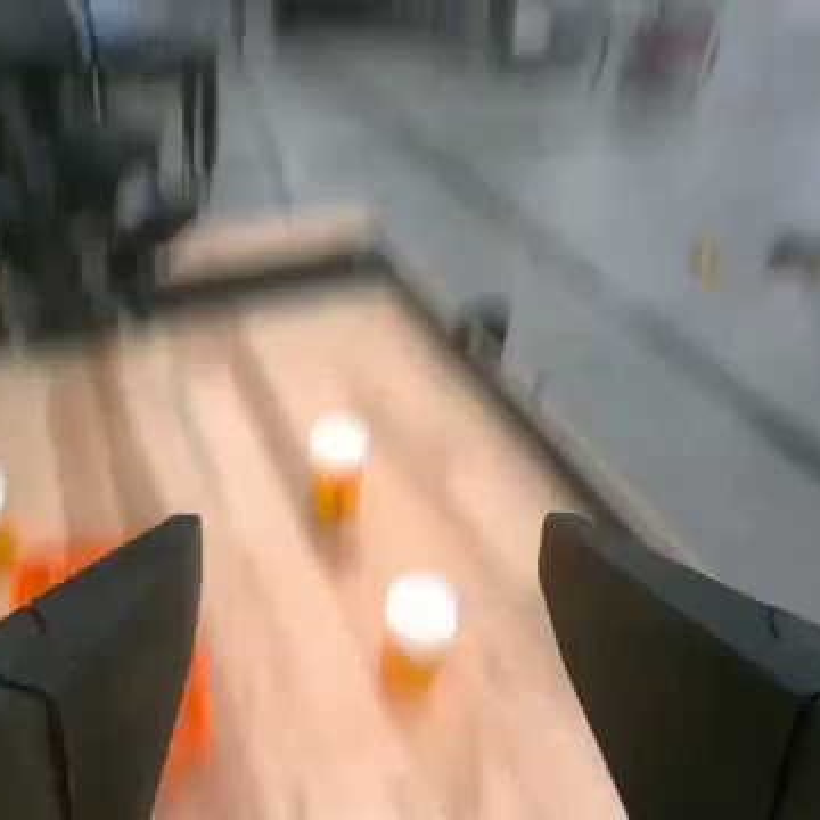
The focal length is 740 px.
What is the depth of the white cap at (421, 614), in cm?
45.1
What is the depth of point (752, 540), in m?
1.75
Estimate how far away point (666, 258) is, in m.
2.75
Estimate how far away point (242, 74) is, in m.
4.12
